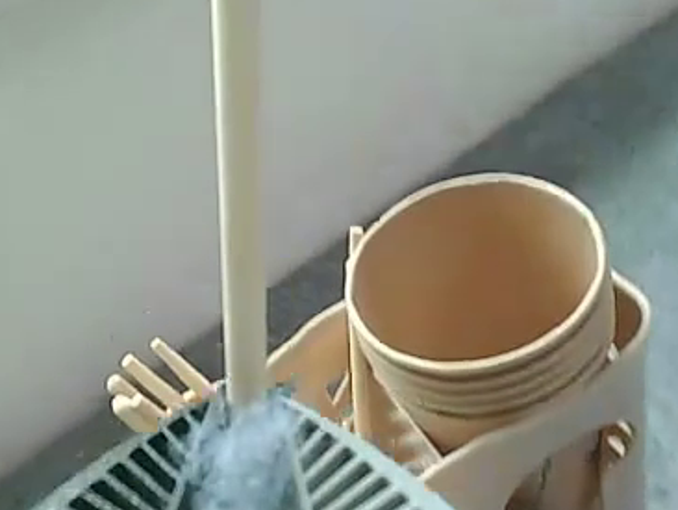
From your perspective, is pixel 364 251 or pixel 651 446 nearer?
pixel 364 251

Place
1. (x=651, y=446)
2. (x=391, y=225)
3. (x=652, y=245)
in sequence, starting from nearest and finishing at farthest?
(x=391, y=225)
(x=651, y=446)
(x=652, y=245)

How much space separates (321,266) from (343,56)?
13.9 cm

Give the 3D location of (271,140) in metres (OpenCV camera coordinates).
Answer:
(-0.042, -0.071, 0.513)

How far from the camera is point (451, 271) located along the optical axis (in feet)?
0.944

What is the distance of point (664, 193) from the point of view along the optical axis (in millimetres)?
528

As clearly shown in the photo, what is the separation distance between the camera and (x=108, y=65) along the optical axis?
43.0 centimetres

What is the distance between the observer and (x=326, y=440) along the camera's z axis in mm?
117

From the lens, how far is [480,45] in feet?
1.908

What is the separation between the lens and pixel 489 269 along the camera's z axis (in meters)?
0.287

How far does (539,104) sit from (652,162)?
11.1 centimetres

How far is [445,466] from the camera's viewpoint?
23.3cm

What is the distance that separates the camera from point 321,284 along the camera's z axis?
55.5 centimetres

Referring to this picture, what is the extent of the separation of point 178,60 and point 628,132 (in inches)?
12.18

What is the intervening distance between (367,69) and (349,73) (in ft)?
0.047

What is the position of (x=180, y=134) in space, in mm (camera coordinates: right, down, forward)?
(-91, -69, 474)

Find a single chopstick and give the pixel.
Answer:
[238,173]

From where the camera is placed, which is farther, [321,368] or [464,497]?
[321,368]
